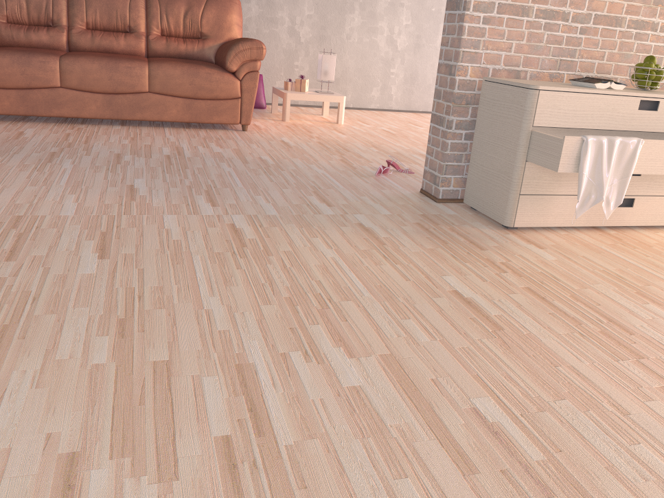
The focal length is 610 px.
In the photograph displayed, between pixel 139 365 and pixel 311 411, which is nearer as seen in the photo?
pixel 311 411

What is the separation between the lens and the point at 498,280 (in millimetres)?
2054

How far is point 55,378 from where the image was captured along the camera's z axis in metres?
1.29

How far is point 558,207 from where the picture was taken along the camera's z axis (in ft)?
8.71

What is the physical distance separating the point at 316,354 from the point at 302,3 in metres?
5.24

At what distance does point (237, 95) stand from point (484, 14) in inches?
84.9

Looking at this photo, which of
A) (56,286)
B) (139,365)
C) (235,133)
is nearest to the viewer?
(139,365)

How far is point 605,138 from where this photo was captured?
234cm

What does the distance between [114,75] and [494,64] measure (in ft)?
8.49

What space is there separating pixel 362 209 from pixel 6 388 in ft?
5.83

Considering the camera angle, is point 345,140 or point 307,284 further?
point 345,140

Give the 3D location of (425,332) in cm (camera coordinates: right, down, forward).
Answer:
(25, 23, 164)

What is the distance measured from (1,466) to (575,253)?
208 cm

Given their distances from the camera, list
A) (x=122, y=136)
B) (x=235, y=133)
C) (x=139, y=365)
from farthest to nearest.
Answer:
(x=235, y=133) > (x=122, y=136) > (x=139, y=365)

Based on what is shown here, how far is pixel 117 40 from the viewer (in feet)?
15.1

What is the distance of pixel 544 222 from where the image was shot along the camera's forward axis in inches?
105

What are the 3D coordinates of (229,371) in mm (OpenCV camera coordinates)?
(-232, 277, 1374)

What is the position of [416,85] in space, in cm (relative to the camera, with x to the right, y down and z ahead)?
(92, -178, 661)

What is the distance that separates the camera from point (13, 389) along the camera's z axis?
1245 mm

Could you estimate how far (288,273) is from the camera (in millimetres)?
1956

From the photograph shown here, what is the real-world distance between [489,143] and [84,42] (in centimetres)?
329

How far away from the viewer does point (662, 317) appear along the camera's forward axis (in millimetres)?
1870

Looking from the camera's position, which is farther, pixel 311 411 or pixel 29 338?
pixel 29 338
